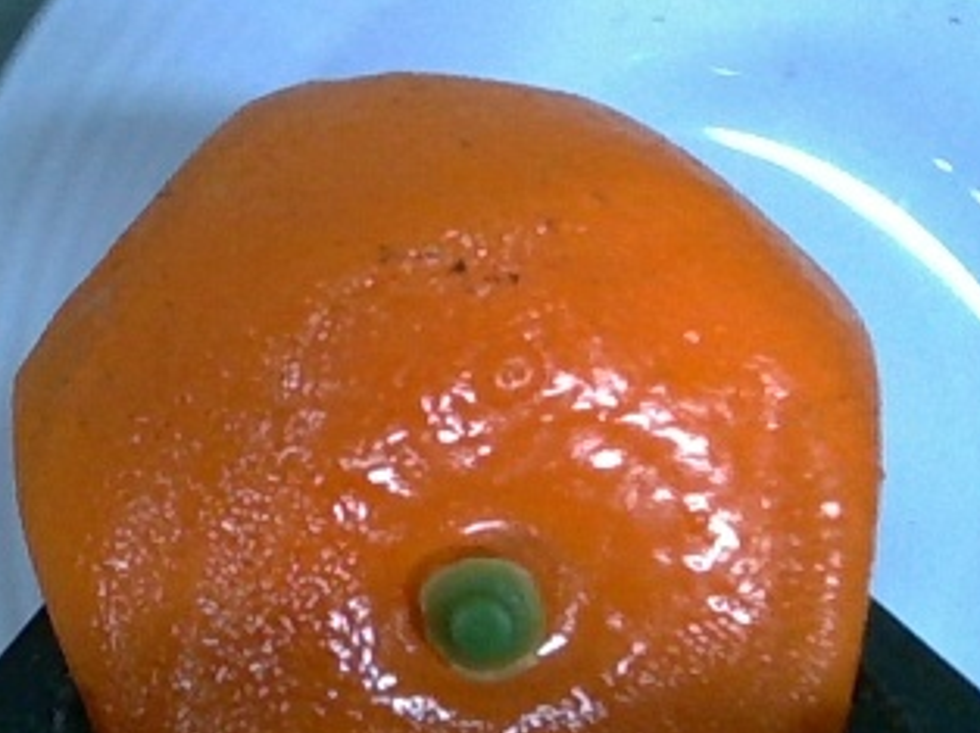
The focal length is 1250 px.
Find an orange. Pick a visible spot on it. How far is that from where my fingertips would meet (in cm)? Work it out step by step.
Where the fingertips would meet: pixel (452, 578), depth ≈ 10.2 cm
Orange: pixel (466, 522), depth ≈ 7.5 cm
Forward = object depth − fingertip depth = 7.5 − 10.2 = -2.7 cm
Right of the fingertips ≈ -0.2 cm
Down from the fingertips ≈ -0.8 cm
Total distance = √(forward² + right² + down²) = √((-2.7)² + (-0.2)² + (-0.8)²) = 2.8 cm
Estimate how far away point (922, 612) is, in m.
0.19
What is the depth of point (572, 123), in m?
0.09
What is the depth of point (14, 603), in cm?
14.8
